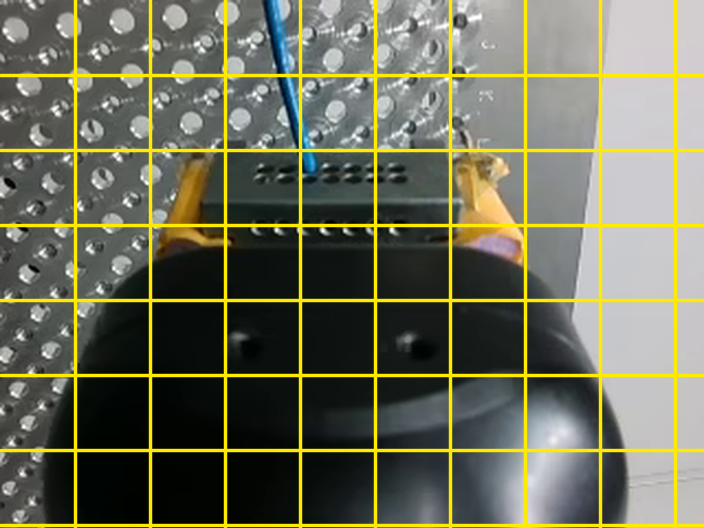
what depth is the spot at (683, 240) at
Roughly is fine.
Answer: 938 millimeters
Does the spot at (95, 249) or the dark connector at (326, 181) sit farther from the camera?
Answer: The spot at (95, 249)
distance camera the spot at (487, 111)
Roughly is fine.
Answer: 289 millimeters
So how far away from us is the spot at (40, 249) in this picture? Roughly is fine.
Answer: 286 millimeters
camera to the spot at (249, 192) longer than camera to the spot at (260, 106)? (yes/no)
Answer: No
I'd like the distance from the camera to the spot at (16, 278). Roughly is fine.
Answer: 289 millimeters
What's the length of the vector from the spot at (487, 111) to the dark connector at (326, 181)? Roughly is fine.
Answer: 177 millimeters
